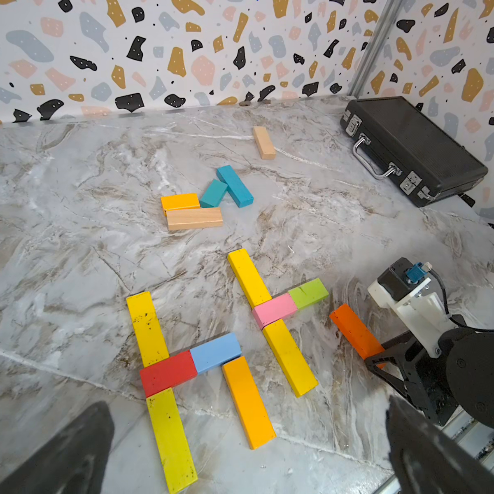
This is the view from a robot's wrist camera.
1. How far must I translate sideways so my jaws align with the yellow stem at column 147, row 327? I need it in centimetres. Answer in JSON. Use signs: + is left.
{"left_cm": 12}
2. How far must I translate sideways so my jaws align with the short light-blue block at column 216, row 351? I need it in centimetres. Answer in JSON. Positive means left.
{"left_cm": 4}
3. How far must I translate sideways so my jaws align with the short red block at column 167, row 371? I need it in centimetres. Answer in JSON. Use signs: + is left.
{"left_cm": 9}
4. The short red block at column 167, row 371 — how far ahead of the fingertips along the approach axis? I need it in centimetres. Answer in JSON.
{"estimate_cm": 17}
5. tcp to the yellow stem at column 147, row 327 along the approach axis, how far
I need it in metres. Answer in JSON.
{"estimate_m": 0.21}
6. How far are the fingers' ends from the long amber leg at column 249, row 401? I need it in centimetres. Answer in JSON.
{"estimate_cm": 25}
